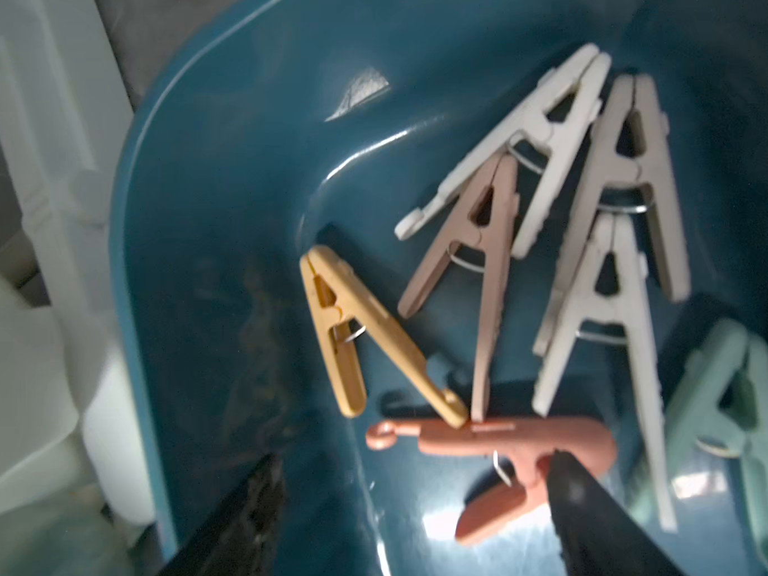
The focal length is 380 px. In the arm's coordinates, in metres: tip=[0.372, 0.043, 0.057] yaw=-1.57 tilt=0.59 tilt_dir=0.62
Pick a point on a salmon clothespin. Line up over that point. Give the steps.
Salmon clothespin: at (510, 445)
Spot straight below the gripper: (445, 422)
Offset right in the image ~ 0.021 m
Offset up in the image ~ -0.004 m
Image right, in the arm's axes = (cos(yaw), sin(yaw)) = (cos(-1.57), sin(-1.57)) = (0.001, -1.000)
Image up, in the arm's axes = (-sin(yaw), cos(yaw)) = (1.000, 0.001)
Move = offset right * image right + offset up * image up = 0.021 * (0.001, -1.000) + (-0.004) * (1.000, 0.001) = (-0.004, -0.021) m
Target = tip + move = (0.372, 0.043) + (-0.004, -0.021) = (0.368, 0.022) m
Length of the move = sqrt((-0.004)**2 + (-0.021)**2) = 0.021 m
Already lined up (within 0.02 m)? 0.021 >= 0.02, so no
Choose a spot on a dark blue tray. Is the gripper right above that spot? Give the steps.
Dark blue tray: at (213, 177)
Spot straight below the gripper: (445, 422)
Offset right in the image ~ -0.064 m
Offset up in the image ~ 0.074 m
Image right, in the arm's axes = (cos(yaw), sin(yaw)) = (cos(-1.57), sin(-1.57)) = (0.001, -1.000)
Image up, in the arm's axes = (-sin(yaw), cos(yaw)) = (1.000, 0.001)
Move = offset right * image right + offset up * image up = -0.064 * (0.001, -1.000) + 0.074 * (1.000, 0.001) = (0.074, 0.064) m
Target = tip + move = (0.372, 0.043) + (0.074, 0.064) = (0.446, 0.107) m
Length of the move = sqrt(0.074**2 + 0.064**2) = 0.098 m
Lined up (within 0.02 m)? 0.098 >= 0.02, so no
